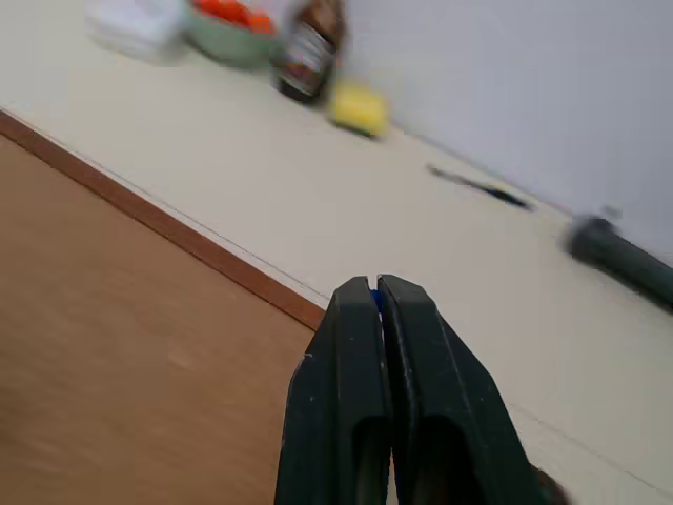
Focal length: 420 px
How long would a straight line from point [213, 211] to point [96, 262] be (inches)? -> 3.8
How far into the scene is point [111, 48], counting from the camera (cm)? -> 48.1
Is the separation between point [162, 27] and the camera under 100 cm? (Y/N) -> Y
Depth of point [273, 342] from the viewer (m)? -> 0.235
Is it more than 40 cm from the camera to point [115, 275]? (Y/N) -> N
